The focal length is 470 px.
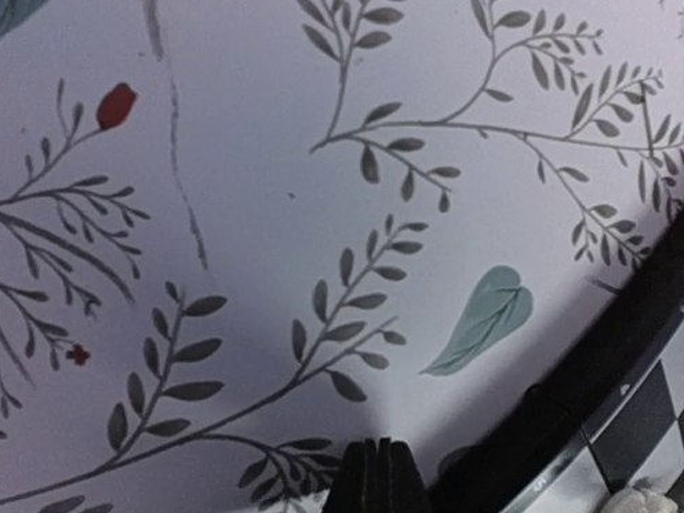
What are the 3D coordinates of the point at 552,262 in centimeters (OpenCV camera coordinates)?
(5.2, 0.2, 10.9)

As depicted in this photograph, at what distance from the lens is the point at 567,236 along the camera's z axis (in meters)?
0.11

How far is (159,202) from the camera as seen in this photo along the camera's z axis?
3.09 inches

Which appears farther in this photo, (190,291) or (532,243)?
(532,243)

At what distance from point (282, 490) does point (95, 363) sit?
48mm

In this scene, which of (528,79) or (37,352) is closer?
(37,352)

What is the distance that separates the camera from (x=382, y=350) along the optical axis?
97 mm

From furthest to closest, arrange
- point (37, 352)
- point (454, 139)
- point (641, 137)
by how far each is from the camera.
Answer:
1. point (641, 137)
2. point (454, 139)
3. point (37, 352)

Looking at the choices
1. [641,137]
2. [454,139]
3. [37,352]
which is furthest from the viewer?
[641,137]

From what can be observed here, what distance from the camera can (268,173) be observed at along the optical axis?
84 mm

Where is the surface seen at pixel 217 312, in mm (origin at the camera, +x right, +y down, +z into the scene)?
(-23, 10, 85)

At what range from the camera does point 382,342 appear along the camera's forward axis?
97 mm

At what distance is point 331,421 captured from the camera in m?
0.10

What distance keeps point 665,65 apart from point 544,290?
87 mm

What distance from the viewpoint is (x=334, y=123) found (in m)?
0.09

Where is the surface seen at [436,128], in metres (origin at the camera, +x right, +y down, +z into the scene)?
(0.019, -0.026, 0.093)

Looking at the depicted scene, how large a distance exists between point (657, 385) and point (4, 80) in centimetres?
17.0

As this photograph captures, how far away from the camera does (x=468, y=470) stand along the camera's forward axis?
0.11 m

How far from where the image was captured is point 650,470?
117 millimetres

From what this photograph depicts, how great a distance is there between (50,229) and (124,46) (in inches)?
1.37

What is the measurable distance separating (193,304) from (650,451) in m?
0.14

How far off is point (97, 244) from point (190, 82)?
0.109ft

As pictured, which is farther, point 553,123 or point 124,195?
point 553,123
